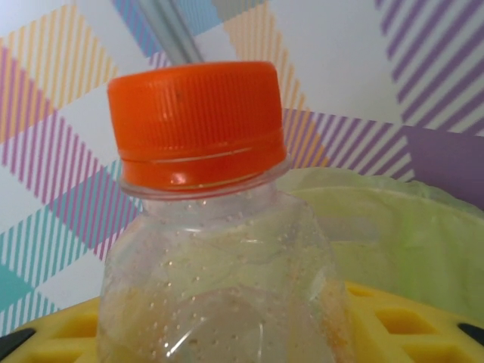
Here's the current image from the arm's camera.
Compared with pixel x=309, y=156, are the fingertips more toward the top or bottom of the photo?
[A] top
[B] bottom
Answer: [B]
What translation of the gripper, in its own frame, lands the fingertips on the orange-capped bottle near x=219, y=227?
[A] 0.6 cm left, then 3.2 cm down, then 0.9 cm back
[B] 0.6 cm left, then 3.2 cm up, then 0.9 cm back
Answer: [B]
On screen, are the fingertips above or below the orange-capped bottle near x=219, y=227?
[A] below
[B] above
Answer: [A]
